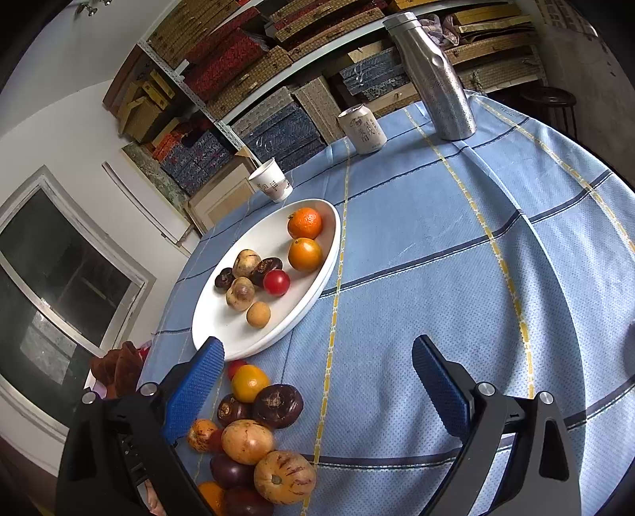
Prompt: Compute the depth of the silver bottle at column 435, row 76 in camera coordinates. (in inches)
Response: 8.9 inches

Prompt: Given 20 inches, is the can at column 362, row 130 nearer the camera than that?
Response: Yes

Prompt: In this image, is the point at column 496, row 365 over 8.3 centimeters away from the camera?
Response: Yes

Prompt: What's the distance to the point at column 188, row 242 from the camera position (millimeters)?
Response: 1537 millimeters

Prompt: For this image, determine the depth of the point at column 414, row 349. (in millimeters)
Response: 105 millimeters

